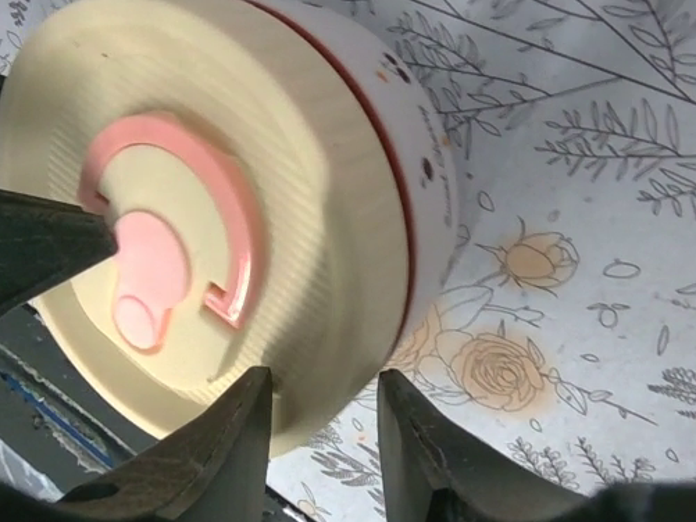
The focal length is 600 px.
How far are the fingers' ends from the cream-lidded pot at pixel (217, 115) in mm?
67 mm

